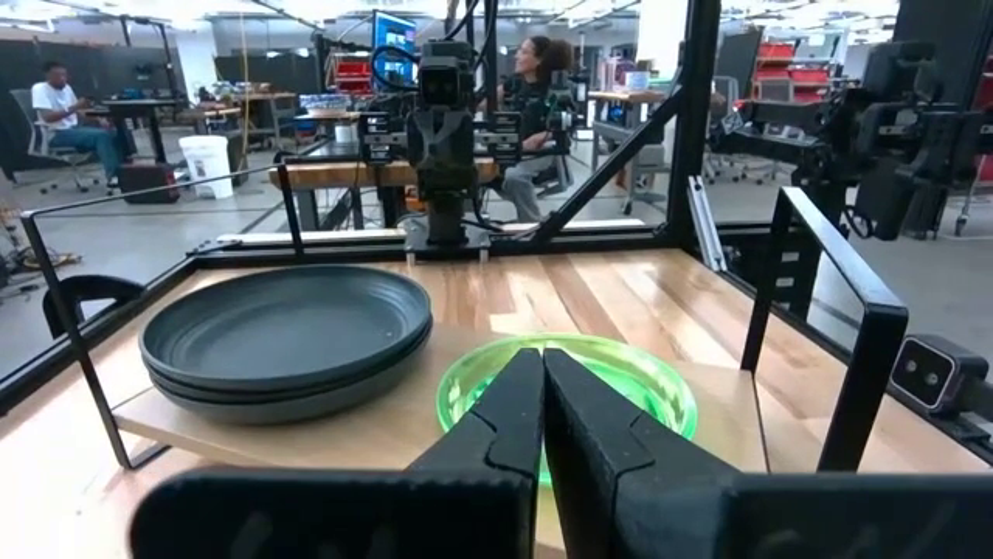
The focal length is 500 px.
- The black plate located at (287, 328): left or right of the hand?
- Left, that's it.
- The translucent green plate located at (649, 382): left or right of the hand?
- Right, that's it.
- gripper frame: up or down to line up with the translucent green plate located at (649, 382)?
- Move the gripper down.
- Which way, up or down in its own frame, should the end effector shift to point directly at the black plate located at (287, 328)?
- Move the gripper down.
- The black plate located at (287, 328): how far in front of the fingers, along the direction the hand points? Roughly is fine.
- Something like 31cm.
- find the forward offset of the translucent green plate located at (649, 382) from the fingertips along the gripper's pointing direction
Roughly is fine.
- Still 21cm.
